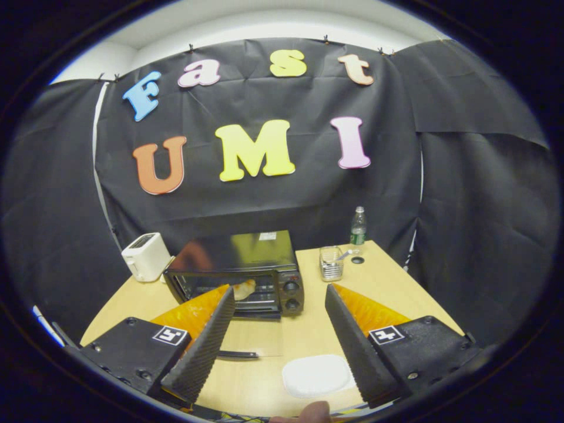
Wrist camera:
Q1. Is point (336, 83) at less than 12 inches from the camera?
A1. No.

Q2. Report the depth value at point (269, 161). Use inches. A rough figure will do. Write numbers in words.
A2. Thirty-four inches.

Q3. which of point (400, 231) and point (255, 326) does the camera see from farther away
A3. Point (400, 231).

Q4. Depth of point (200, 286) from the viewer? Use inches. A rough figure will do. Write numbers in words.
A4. Nineteen inches.

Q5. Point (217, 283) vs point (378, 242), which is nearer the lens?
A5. Point (217, 283).

